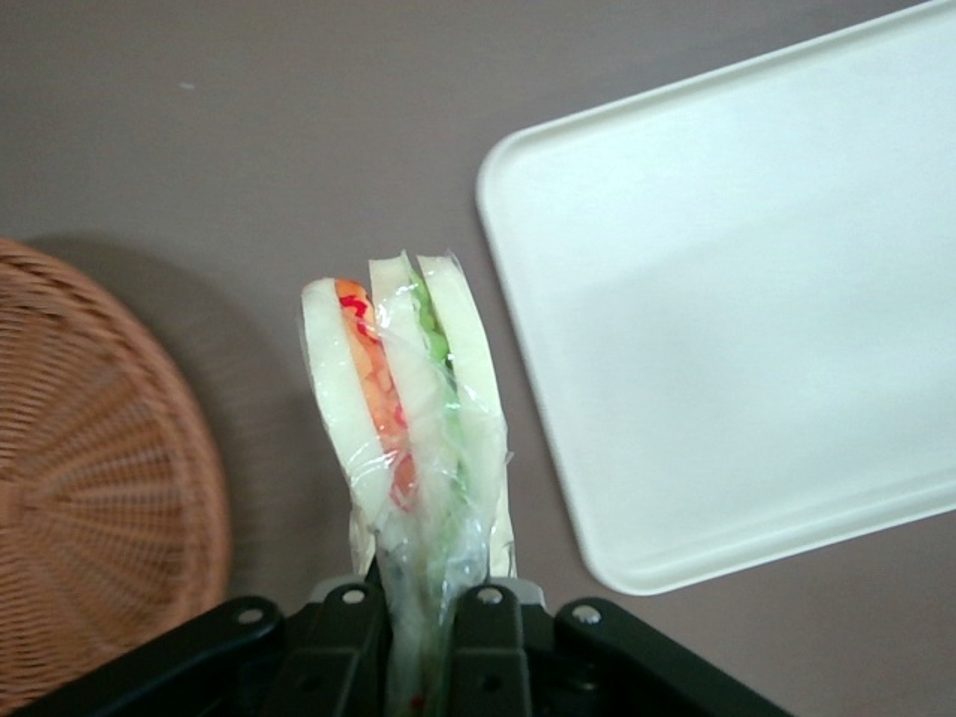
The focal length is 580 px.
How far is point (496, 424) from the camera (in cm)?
15.0
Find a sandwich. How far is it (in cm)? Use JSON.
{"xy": [407, 417], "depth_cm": 14.5}
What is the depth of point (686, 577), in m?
0.33
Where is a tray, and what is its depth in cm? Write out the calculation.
Pixel: (747, 300)
Opposite edges: (707, 74), (846, 538)
Span in the image = sqrt((846 - 707)^2 + (538 - 74)^2) = 484 px
Physical span: about 27.1 cm
Depth = focal length * physical span / span in the image = 580 * 27.1 / 484 = 32.5 cm
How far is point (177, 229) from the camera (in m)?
0.33
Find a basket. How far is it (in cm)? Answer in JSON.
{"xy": [91, 477], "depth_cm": 32.0}
